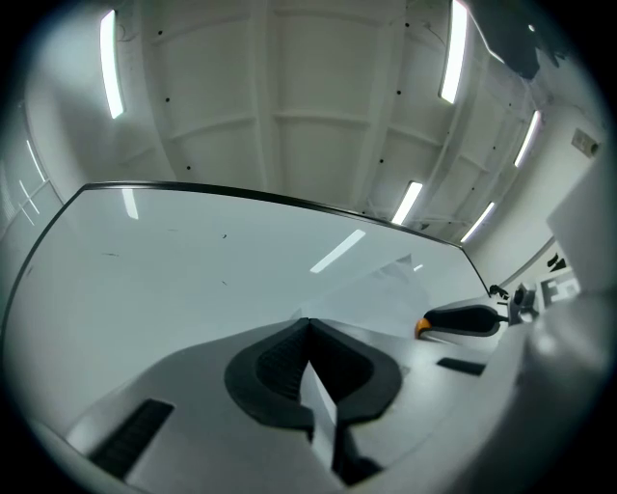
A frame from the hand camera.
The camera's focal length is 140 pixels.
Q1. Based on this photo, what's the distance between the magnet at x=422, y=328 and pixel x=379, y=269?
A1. About 0.09 meters.

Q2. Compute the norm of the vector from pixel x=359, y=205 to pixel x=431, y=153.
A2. About 1.72 meters.

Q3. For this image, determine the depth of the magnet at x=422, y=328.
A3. About 0.13 meters.

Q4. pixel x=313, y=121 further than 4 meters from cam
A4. No.

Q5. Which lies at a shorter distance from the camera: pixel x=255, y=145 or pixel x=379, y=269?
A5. Pixel x=379, y=269.

